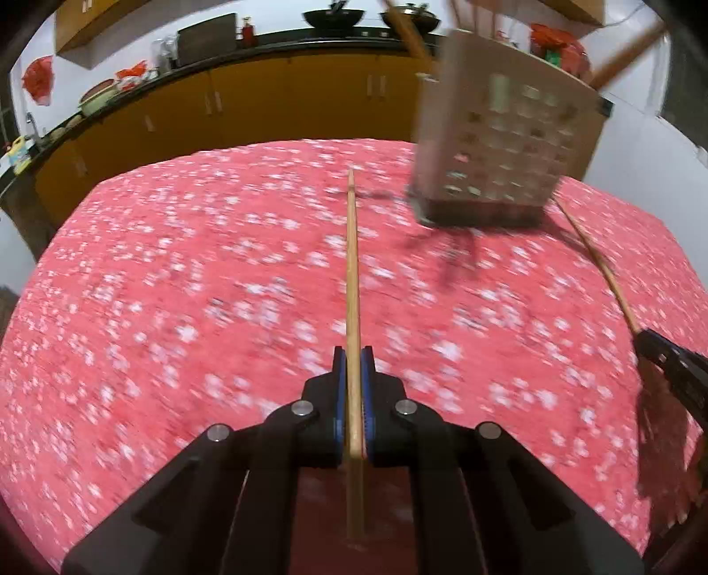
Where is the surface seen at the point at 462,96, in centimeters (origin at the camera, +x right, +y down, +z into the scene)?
(6.1, -10.7, 11.4)

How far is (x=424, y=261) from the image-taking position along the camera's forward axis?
17.1 centimetres

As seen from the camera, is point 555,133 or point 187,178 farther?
point 187,178

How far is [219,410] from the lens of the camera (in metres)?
0.109

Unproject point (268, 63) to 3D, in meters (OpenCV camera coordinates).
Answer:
(-0.360, -0.962, 0.823)

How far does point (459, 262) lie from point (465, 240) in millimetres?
25

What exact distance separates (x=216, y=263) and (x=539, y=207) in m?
0.260

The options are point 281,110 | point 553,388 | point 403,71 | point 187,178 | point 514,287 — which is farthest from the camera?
point 281,110

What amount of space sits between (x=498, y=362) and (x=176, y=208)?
282mm

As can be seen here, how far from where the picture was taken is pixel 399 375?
0.125 m

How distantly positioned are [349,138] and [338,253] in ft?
4.012

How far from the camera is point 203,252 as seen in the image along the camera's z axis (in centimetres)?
17.3

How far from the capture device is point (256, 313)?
14.4cm

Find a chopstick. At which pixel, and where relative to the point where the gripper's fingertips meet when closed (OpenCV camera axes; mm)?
[352,282], offset (0, -38, 13)

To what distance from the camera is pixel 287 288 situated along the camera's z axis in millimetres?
155

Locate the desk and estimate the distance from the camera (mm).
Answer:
(177, 287), 153 mm

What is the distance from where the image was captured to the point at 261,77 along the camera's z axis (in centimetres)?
87.1

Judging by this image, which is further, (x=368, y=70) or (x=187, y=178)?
(x=368, y=70)

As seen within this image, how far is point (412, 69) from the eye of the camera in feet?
2.911
